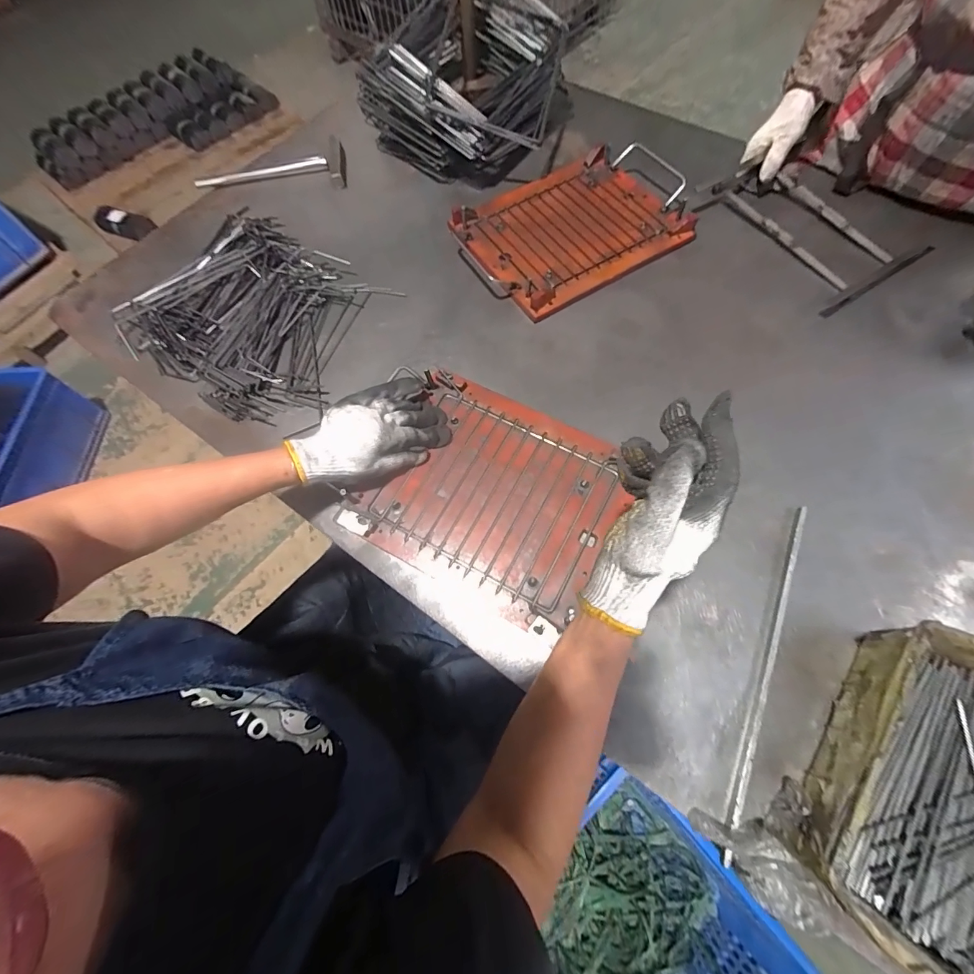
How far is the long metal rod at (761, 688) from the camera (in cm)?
42.6
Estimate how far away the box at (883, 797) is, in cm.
35.2
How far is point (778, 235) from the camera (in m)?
0.64
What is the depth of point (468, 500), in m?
0.49
